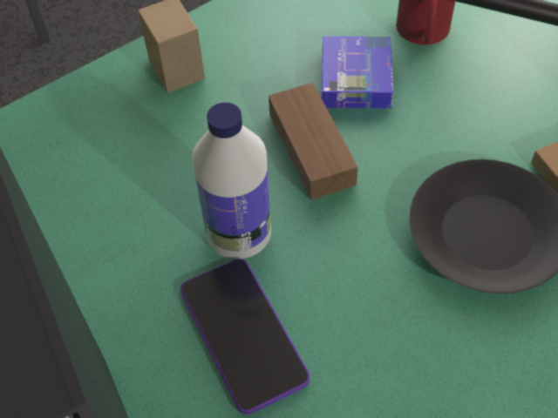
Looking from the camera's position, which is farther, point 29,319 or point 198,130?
point 198,130

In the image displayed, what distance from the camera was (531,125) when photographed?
0.918m

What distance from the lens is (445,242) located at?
0.830m

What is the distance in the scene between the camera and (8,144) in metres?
0.924

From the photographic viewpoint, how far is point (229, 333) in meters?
0.774

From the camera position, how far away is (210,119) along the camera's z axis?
0.697m

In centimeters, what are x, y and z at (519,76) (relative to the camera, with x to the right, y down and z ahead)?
(28.2, -15.6, 96.1)

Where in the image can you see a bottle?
[233,185]

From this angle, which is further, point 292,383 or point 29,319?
point 292,383

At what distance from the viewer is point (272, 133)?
92.3 centimetres

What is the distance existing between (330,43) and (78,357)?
2.099ft

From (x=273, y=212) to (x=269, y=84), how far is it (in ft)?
0.600

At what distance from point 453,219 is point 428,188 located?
41 millimetres

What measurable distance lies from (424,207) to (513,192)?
0.098 m

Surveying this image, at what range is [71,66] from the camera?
7.157 ft

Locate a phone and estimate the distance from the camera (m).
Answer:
(244, 336), 0.772 m

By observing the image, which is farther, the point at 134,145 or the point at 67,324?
the point at 134,145

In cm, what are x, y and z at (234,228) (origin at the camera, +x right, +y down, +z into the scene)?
(-4.2, 1.9, 78.4)

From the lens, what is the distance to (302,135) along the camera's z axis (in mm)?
878
